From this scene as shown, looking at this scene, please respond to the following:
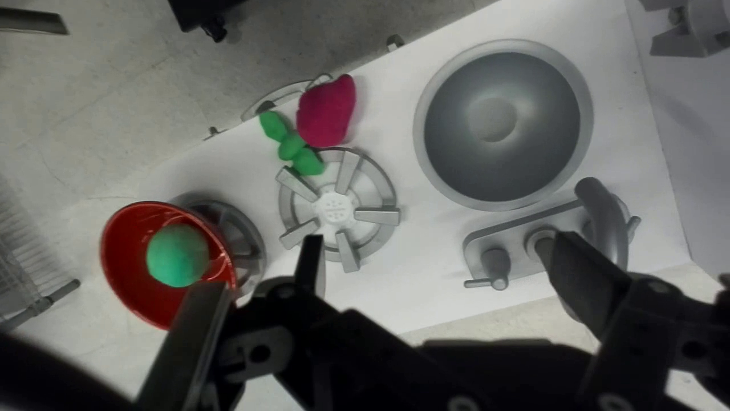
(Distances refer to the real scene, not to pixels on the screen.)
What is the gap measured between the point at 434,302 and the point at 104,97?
0.927 metres

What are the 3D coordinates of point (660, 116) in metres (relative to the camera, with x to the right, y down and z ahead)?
(0.252, -0.077, 0.358)

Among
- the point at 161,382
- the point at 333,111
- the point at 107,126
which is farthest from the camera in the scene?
the point at 107,126

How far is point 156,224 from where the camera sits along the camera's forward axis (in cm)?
47.3

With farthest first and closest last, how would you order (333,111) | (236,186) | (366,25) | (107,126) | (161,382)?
(107,126) > (366,25) > (236,186) > (333,111) > (161,382)

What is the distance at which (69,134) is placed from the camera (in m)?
1.030

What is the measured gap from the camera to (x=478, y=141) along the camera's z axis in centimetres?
41.3

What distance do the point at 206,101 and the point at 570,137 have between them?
2.623 feet

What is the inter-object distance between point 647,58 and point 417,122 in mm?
196

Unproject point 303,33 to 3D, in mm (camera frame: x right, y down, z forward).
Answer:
(-129, -359, 869)

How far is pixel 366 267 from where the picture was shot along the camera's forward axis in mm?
481

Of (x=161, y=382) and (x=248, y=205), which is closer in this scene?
(x=161, y=382)

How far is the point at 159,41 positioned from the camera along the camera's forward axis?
91.3 centimetres

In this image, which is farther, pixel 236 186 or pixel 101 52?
pixel 101 52

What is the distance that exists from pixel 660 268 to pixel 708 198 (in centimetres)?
12.5

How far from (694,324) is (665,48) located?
24.4cm

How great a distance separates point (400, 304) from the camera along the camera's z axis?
49.0 centimetres

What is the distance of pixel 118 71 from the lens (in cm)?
95.1

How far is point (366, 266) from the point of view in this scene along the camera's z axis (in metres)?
0.481

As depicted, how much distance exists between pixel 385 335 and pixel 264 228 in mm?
417

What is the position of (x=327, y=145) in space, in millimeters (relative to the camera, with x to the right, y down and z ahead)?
(-37, -60, 410)

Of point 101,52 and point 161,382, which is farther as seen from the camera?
point 101,52

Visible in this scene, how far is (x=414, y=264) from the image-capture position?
46.8cm
